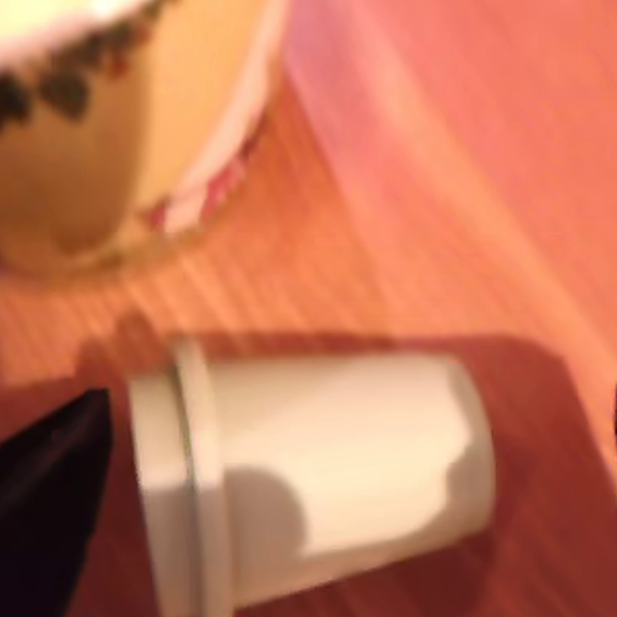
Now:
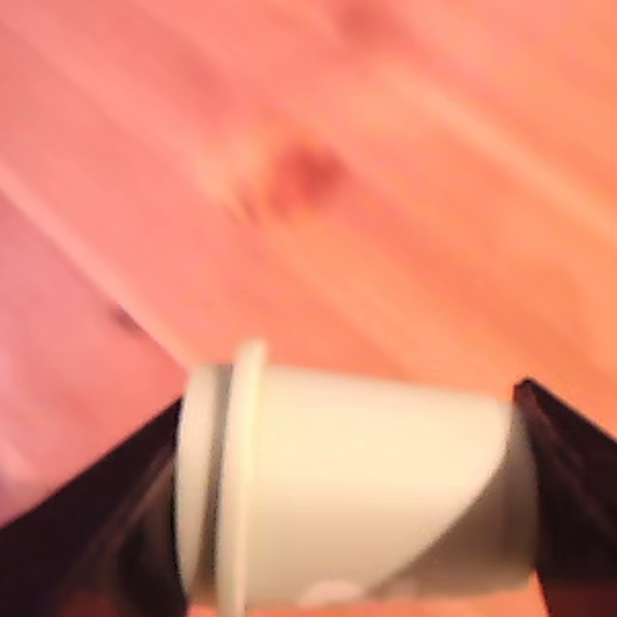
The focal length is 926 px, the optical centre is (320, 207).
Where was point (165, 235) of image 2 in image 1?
out of view
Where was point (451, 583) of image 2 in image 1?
moved
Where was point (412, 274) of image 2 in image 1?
out of view
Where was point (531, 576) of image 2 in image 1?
on the gripper
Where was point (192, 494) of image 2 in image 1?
moved
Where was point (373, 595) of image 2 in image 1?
moved
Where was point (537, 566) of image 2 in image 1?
on the gripper
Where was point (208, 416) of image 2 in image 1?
moved
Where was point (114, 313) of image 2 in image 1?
out of view
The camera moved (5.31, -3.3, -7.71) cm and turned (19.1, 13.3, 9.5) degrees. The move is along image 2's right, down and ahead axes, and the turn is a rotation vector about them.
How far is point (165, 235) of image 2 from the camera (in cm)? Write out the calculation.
Match in image 1: out of view, so can't triangulate
Depth by eye ≈ 28.6 cm
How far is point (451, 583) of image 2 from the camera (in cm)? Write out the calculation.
Match in image 1: it moved, so can't triangulate
Depth by eye ≈ 11.2 cm
